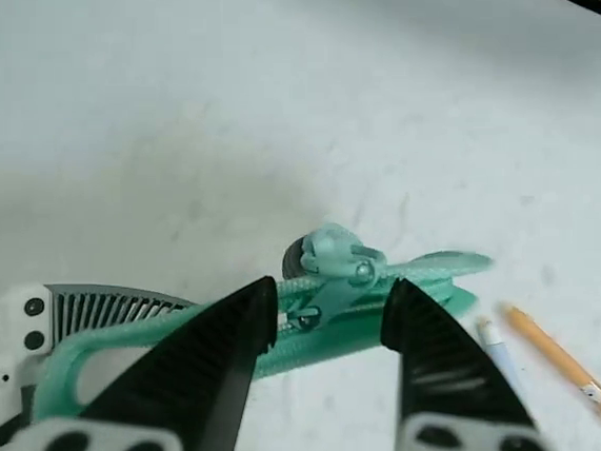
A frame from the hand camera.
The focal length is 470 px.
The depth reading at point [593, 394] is 31.8 cm.
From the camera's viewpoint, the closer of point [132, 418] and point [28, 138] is point [132, 418].
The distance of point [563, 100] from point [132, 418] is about 41.0 cm.
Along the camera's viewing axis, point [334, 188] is 35.9 cm out.
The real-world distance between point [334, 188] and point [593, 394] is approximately 22.4 cm.
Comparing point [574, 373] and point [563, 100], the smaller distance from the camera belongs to point [574, 373].
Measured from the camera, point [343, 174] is 36.2 cm away.
